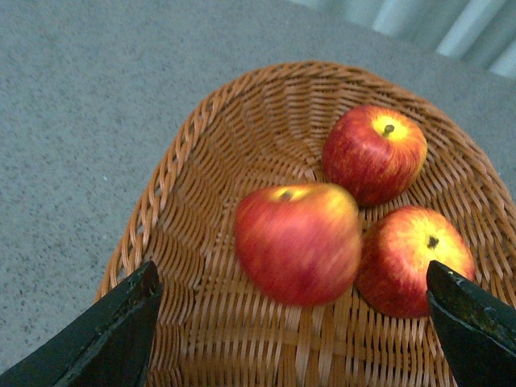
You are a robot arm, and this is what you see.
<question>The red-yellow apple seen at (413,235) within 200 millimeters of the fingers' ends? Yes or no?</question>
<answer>yes</answer>
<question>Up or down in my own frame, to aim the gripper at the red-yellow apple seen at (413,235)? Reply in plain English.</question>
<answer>In the tool frame, the vertical direction toward the red-yellow apple seen at (413,235) is down.</answer>
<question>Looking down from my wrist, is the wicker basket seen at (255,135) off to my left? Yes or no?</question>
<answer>yes</answer>
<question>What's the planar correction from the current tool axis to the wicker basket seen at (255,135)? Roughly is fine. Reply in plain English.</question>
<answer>In the tool frame, pointing the fingers straight at the wicker basket seen at (255,135) calls for a shift of 0.01 meters to the left and 0.02 meters down.</answer>
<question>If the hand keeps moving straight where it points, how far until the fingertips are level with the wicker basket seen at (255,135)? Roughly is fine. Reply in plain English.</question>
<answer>For the fingertips to be even with the wicker basket seen at (255,135), the arm must advance 0.19 meters.</answer>
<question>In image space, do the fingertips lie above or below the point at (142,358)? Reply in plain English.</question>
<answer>In the picture, the fingertips are above the point at (142,358).</answer>
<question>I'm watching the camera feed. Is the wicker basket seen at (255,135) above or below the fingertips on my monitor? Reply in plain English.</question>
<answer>The wicker basket seen at (255,135) appears above the fingertips in the photo.</answer>
